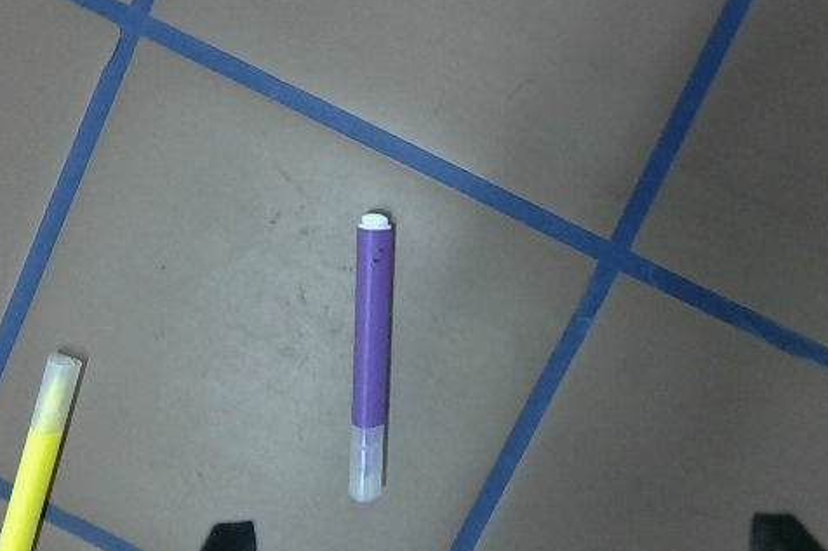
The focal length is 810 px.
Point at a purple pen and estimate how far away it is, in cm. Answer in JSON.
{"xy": [374, 230], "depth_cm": 35.9}
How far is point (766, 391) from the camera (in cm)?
37.0
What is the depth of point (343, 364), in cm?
38.2
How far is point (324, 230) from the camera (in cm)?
37.4
